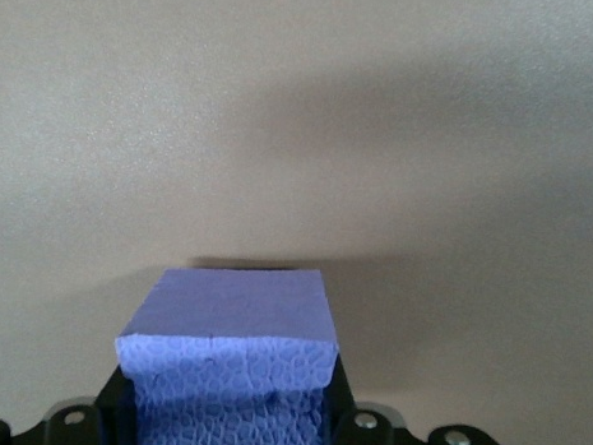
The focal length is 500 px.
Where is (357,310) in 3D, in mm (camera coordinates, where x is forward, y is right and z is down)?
(205, 25, 36)

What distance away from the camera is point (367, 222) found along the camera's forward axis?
0.649 ft

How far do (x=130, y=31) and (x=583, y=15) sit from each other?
16.7 cm

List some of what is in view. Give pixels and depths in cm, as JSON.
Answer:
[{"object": "purple block", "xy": [228, 369], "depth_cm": 13.5}]

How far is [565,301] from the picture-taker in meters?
0.21

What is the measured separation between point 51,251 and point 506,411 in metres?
0.20

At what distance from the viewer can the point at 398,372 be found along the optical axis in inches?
8.33

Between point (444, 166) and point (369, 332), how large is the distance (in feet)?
0.24

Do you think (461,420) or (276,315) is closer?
(276,315)

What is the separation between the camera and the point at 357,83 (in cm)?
18.6

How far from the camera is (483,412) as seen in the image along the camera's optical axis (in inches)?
8.49

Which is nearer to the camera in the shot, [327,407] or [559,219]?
[327,407]

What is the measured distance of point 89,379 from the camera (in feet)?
0.69

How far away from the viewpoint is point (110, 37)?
0.595ft

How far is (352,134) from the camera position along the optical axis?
0.19 meters

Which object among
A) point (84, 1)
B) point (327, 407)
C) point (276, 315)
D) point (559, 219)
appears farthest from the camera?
point (559, 219)

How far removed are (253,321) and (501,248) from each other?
0.11 m

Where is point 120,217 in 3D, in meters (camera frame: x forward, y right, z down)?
(0.196, -0.071, -0.002)
